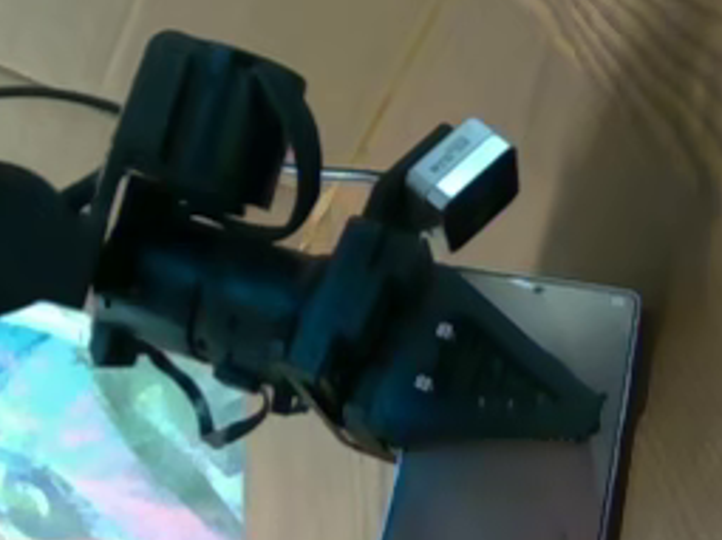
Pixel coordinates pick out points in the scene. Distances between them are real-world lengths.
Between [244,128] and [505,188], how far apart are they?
4.20 inches

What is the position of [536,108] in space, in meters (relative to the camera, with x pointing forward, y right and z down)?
(0.507, 0.097, -0.088)

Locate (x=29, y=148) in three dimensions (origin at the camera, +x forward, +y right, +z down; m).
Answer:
(0.800, -0.283, -0.104)

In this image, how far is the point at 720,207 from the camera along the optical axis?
12.98 inches

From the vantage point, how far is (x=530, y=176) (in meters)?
0.484

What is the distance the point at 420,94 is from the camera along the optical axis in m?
0.719

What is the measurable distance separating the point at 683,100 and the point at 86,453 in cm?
80.6

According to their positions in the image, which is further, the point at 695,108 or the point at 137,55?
the point at 137,55

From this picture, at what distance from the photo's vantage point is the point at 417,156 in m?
0.366

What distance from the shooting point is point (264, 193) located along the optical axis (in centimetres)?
37.0

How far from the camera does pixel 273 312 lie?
34.3cm

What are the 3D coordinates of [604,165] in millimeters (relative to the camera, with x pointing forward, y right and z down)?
(419, 111, -47)

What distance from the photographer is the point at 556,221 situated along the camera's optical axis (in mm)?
440

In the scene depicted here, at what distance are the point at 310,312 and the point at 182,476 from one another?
0.765m

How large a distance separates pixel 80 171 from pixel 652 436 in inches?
24.45

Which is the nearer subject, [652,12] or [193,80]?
[193,80]

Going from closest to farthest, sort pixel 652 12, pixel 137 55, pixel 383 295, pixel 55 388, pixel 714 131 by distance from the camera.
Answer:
pixel 383 295, pixel 714 131, pixel 652 12, pixel 137 55, pixel 55 388

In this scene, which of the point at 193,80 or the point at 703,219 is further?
the point at 193,80

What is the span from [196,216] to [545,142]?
0.203 meters

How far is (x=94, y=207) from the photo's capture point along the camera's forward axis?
1.147ft

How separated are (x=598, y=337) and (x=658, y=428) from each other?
40 mm

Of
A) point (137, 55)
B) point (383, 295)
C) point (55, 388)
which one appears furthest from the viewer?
point (55, 388)

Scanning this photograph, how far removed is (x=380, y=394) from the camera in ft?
1.059
